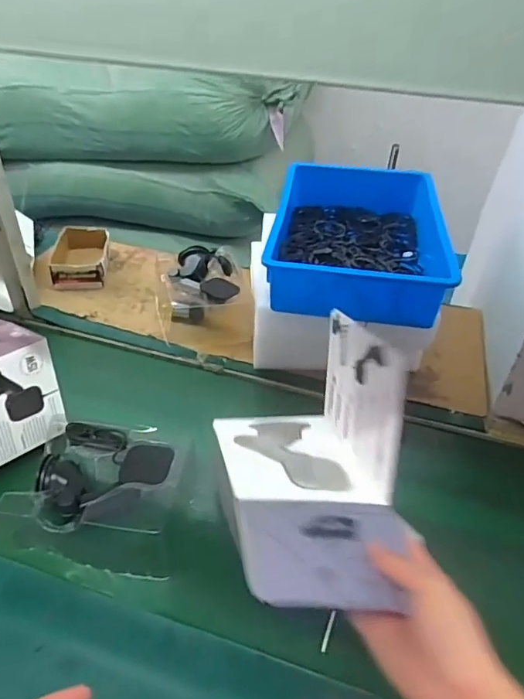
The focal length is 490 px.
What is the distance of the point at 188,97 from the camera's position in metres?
1.567

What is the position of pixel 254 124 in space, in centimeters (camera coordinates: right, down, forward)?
(-2.5, -72.6, 160.4)

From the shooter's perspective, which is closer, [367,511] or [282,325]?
[367,511]

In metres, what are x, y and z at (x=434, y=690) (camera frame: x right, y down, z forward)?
(0.125, 0.248, 0.356)

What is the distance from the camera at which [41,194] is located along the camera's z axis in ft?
6.186

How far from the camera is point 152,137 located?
1692 mm

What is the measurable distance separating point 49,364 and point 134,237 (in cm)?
140.5

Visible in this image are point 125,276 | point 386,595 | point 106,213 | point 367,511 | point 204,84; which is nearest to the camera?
point 386,595

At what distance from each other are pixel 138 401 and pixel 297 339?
11.74 inches

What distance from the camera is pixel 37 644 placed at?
50.0cm

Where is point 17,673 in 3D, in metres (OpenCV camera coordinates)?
(-0.245, 0.325, 0.477)

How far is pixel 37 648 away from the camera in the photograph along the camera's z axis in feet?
1.631

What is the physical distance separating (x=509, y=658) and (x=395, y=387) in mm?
632

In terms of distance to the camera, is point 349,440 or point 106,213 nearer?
point 349,440

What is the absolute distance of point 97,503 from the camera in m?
0.545

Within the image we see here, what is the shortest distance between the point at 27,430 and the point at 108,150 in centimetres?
140.0

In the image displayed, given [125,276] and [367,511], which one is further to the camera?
[125,276]

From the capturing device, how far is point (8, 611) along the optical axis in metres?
0.524

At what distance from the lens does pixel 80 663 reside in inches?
19.15

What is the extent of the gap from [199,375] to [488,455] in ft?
1.577

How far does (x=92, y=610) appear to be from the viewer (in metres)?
0.528

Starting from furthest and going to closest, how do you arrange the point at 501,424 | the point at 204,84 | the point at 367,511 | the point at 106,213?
the point at 106,213 > the point at 204,84 > the point at 501,424 > the point at 367,511

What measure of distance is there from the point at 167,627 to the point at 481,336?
2.531 ft
